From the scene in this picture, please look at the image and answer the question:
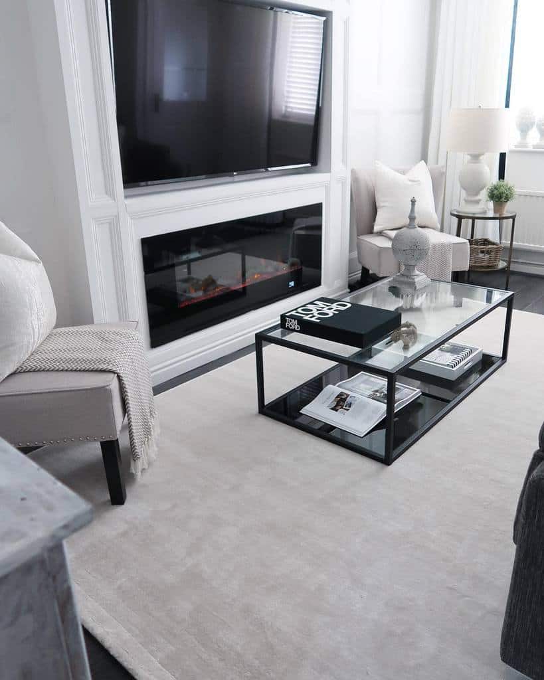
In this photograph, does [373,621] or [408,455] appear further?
[408,455]

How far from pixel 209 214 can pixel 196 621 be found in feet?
6.76

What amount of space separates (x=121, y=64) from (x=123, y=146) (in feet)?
1.09

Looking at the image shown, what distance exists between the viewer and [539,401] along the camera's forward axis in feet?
8.77

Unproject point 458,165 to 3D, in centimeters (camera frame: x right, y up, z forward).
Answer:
(152, 142, 488)

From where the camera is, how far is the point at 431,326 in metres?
2.59

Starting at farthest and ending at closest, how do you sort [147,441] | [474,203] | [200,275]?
[474,203]
[200,275]
[147,441]

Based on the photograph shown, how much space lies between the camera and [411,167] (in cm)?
450

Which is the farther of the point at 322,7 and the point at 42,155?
the point at 322,7

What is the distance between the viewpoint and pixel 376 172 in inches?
164

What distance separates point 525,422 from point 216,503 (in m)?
1.35

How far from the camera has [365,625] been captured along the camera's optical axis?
153 centimetres

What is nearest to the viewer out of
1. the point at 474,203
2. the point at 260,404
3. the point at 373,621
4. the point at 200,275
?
the point at 373,621

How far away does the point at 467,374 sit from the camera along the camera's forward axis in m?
2.91

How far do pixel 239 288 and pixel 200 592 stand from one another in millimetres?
2021

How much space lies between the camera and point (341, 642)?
58.5 inches

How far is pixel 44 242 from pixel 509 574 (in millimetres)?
2167

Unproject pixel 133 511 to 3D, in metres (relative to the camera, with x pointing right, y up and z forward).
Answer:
(-0.47, -0.58, 2.02)

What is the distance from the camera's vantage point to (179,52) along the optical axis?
2801 millimetres

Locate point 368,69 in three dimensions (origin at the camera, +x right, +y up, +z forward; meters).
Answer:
(0.69, 1.91, 4.23)

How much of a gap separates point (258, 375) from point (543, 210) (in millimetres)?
3165

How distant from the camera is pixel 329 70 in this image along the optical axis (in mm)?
3652

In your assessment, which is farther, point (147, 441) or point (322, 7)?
point (322, 7)
